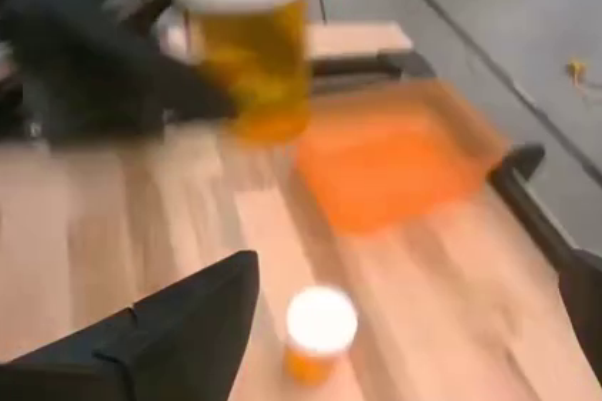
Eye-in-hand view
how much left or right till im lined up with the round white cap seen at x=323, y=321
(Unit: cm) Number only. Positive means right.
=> -3.9
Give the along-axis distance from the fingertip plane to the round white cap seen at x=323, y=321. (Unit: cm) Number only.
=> 14.5
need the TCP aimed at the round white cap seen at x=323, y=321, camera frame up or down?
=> down
